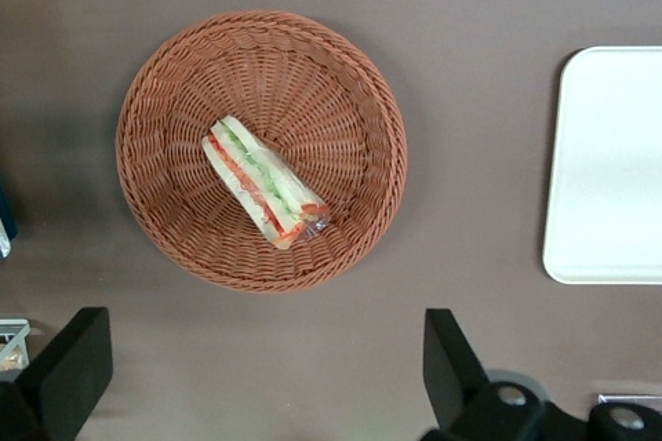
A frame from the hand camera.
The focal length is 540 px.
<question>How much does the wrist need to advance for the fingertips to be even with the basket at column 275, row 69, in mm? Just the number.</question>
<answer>406</answer>
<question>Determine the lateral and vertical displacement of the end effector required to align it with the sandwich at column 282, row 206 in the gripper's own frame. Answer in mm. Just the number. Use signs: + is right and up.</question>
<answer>(-13, -57)</answer>
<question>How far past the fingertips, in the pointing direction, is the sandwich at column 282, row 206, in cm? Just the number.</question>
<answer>31.9</answer>
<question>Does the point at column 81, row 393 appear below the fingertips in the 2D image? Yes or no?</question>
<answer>Yes</answer>
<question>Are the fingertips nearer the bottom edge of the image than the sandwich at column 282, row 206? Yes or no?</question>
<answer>Yes</answer>
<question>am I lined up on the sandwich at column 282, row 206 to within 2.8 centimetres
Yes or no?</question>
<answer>No</answer>
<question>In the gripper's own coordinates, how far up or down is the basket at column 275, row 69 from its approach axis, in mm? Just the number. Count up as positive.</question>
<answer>64</answer>
